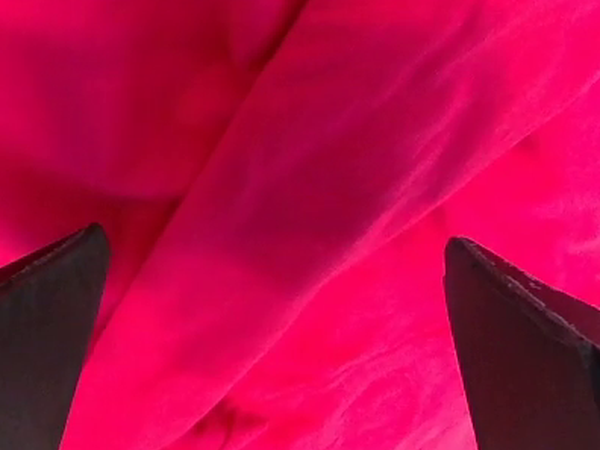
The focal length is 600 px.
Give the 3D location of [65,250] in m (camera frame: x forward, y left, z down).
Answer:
(0.126, 0.050, 0.005)

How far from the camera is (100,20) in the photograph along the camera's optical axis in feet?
0.424

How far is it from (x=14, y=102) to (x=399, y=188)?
0.098m

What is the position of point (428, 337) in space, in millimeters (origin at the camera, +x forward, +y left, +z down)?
(243, -51, 45)

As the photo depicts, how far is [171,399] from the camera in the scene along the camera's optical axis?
0.610 feet

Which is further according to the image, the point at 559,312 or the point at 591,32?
the point at 591,32

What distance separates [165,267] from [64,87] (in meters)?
0.057

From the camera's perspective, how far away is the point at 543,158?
0.197 m

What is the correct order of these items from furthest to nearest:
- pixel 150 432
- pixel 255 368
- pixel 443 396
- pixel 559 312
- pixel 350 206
pixel 443 396 > pixel 255 368 > pixel 150 432 > pixel 350 206 > pixel 559 312

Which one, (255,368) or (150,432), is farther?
(255,368)

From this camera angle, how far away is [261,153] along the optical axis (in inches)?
5.85

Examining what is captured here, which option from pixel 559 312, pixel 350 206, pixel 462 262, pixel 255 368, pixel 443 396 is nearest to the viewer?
pixel 559 312

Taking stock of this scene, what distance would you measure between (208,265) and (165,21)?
68mm

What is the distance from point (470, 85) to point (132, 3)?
84 mm

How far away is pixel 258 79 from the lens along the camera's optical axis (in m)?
0.141

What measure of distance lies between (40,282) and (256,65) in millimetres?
71

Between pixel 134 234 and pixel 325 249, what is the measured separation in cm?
5.3

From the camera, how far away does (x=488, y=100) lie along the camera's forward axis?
151 mm

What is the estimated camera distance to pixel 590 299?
256 mm

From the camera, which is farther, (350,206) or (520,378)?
(350,206)

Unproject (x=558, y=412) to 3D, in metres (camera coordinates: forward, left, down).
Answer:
(0.086, -0.037, 0.027)

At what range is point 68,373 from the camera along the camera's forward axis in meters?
0.129

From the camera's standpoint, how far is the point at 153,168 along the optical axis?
0.156 m
